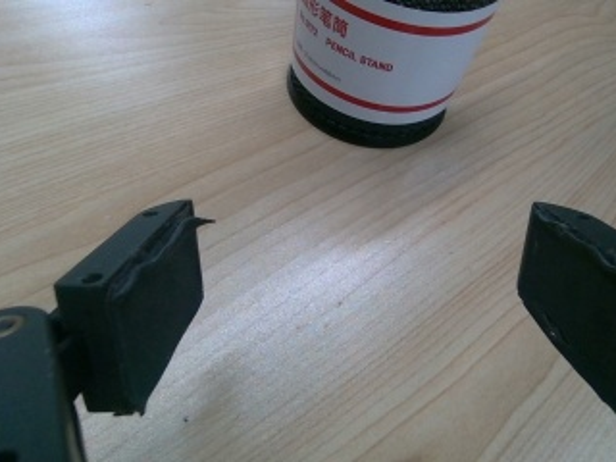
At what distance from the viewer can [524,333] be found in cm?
15.3

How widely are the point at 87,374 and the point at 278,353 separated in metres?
0.076

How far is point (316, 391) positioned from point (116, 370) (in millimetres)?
78

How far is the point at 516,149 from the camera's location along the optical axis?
0.678 feet

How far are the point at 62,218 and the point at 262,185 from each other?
0.247 feet

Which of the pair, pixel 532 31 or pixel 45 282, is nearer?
pixel 45 282

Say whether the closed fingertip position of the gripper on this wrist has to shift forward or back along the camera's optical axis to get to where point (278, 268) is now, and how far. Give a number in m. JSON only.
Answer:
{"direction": "forward", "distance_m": 0.051}

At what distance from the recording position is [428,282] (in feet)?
0.527

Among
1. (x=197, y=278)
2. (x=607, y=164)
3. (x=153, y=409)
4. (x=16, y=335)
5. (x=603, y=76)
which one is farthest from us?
(x=603, y=76)

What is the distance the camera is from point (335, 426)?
131 millimetres

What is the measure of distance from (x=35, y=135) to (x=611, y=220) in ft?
0.847

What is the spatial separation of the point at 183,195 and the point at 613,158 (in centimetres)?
21.7

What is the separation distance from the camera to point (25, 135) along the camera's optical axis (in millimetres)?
179

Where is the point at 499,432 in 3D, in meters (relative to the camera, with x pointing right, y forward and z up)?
(0.063, 0.133, -0.066)

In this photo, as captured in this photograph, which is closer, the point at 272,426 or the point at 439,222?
the point at 272,426

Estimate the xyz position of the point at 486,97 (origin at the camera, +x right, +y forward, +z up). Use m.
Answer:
(0.099, 0.226, 0.075)

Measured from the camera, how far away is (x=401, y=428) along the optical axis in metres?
0.132

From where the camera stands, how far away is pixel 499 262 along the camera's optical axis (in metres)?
0.169

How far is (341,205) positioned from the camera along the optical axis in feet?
0.578

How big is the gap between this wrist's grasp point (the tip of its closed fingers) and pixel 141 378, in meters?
0.060

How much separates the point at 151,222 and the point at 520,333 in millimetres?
136

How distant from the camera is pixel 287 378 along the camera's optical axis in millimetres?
137

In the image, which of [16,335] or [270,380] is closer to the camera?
[16,335]

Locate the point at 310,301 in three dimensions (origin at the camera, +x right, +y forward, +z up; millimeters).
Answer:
(1, 152, -25)

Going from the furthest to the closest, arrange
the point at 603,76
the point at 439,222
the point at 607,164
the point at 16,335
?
the point at 603,76 > the point at 607,164 > the point at 439,222 > the point at 16,335

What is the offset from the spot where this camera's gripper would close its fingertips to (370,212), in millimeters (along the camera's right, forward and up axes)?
(15, 68, 3)

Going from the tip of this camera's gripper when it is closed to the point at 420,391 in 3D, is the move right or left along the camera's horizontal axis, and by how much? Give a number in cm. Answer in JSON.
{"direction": "right", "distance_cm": 2.6}
